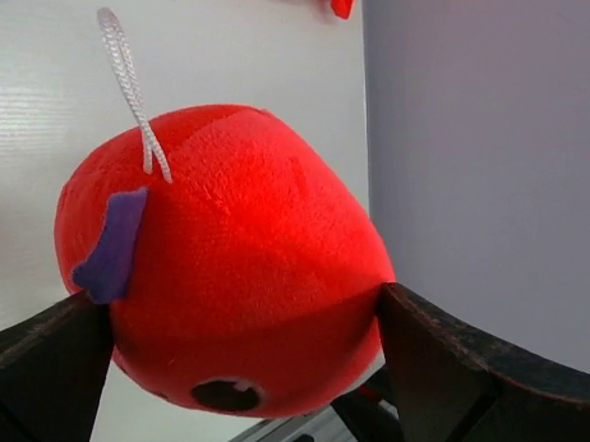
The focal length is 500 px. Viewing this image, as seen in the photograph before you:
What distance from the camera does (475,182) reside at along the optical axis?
0.60 meters

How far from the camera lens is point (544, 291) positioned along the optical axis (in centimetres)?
57.3

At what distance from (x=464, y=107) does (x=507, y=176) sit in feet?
0.31

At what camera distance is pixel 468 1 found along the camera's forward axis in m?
0.58

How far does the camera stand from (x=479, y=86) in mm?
584

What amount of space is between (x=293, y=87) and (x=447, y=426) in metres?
0.46

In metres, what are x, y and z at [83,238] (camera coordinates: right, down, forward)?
(-0.057, 0.005, 0.132)

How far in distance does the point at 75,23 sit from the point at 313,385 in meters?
0.31

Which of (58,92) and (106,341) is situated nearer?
(106,341)

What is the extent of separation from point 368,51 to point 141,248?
600 millimetres

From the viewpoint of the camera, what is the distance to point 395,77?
649 mm

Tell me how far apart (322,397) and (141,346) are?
0.05 meters

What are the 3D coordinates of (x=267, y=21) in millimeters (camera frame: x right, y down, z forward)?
(-27, -191, 483)

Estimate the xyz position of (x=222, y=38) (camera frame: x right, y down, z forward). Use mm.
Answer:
(-64, -160, 442)

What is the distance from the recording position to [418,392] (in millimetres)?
115

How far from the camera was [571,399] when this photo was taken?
0.06 meters

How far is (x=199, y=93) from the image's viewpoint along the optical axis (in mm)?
426

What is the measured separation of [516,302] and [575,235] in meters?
0.10

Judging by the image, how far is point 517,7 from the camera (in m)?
0.55

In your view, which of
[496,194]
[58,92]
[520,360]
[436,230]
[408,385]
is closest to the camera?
[520,360]

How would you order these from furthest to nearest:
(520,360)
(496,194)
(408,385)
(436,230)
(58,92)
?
(436,230), (496,194), (58,92), (408,385), (520,360)

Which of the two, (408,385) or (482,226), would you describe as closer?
(408,385)
